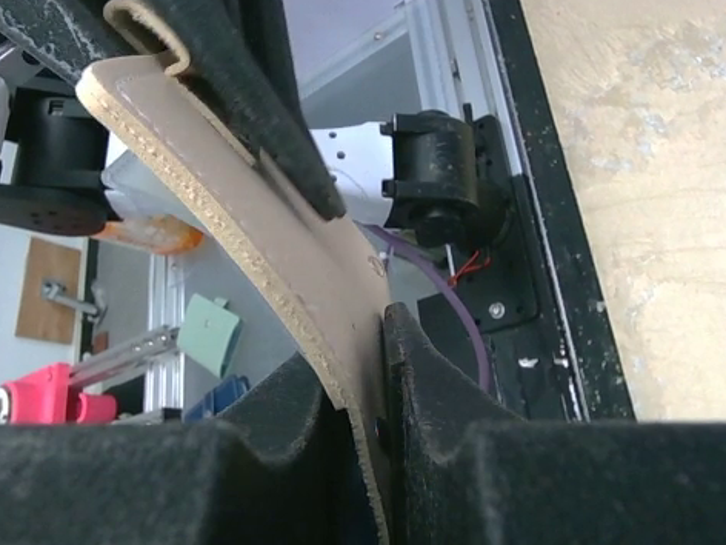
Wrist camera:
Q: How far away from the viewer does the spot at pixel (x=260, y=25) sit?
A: ~14.2 centimetres
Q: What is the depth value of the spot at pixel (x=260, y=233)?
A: ~9.5 centimetres
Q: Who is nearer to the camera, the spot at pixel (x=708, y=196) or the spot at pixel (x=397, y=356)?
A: the spot at pixel (x=397, y=356)
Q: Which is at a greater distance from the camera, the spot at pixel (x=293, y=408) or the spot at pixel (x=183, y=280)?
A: the spot at pixel (x=183, y=280)
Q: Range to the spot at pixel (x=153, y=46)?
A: ~10.7 centimetres
